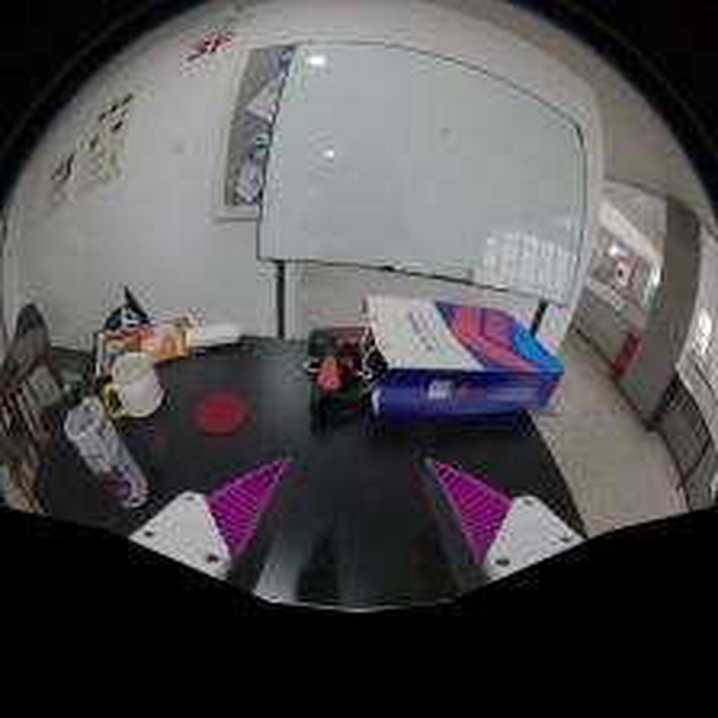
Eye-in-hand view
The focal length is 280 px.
(1) How far off is the dark table at (x=322, y=482) from whoever took this picture? Reply in plain English.
Solution: The dark table at (x=322, y=482) lies at roughly 35.0 cm from the camera.
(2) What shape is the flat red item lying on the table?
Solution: Round, like a disc
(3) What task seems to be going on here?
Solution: Handling objects on a table with a gripper
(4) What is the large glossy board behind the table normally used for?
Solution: It is normally used for writing or drawing on with markers that can be wiped off.
